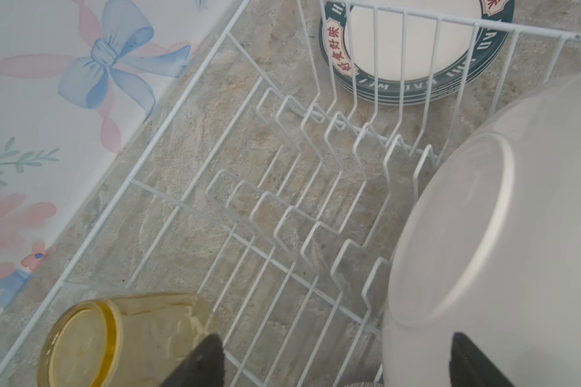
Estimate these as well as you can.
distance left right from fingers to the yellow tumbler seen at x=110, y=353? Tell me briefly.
Looks like 144 mm left.
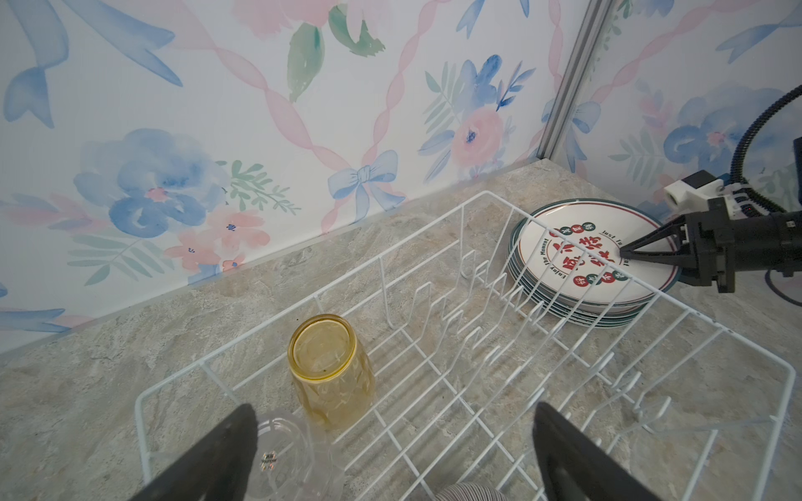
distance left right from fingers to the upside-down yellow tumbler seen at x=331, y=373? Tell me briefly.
Looks like 52 mm left.
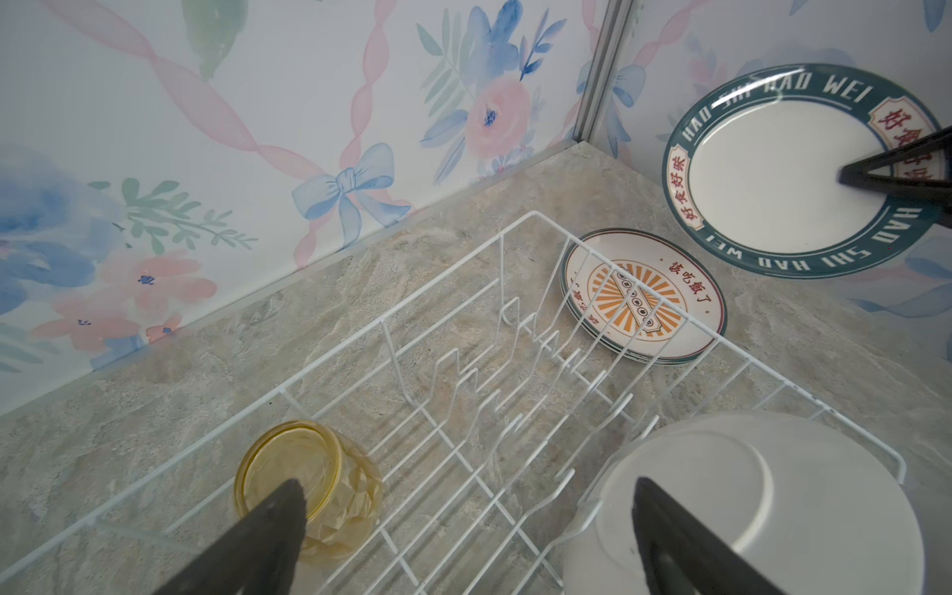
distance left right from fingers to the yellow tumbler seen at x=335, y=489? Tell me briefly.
Looks like 80 mm left.
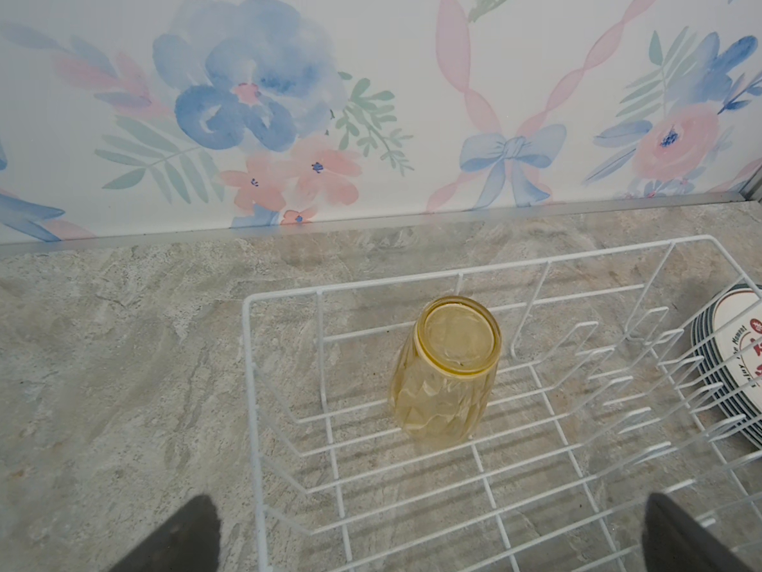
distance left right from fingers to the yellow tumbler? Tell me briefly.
Looks like 12 mm right.
